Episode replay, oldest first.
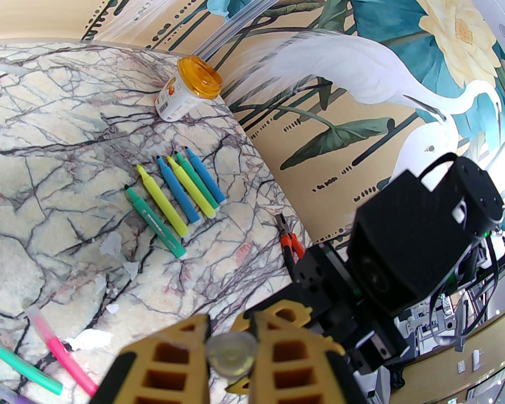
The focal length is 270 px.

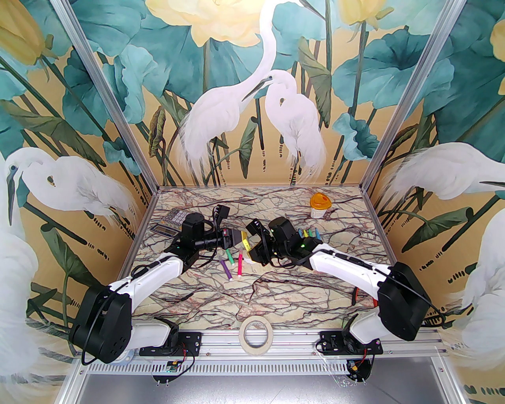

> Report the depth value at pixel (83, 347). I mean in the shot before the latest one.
190 millimetres
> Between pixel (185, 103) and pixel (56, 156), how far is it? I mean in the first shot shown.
237 millimetres
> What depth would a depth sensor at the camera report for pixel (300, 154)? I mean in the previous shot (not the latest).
725 millimetres
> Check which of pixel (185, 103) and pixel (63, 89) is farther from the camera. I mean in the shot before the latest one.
pixel (185, 103)
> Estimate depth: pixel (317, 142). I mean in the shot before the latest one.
694 millimetres
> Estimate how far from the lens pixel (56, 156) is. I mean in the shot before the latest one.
264 millimetres
